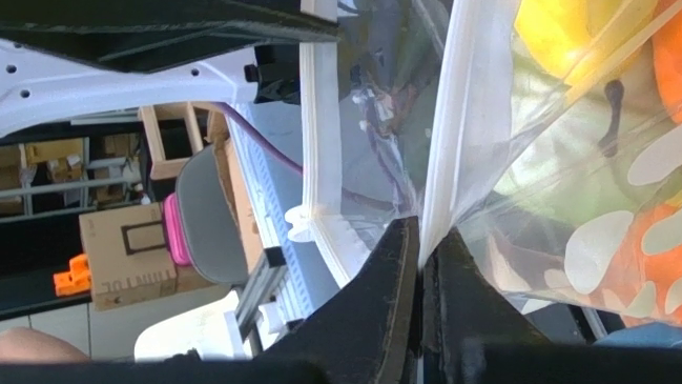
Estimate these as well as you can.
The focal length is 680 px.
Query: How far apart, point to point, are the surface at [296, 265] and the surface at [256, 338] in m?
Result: Somewhere around 0.254 m.
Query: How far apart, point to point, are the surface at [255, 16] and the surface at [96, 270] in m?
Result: Somewhere around 3.755 m.
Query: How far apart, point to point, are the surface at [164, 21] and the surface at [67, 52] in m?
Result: Somewhere around 0.037 m.
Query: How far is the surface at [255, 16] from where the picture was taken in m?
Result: The depth is 0.214 m.
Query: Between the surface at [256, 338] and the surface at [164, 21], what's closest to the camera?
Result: I'd say the surface at [164, 21].
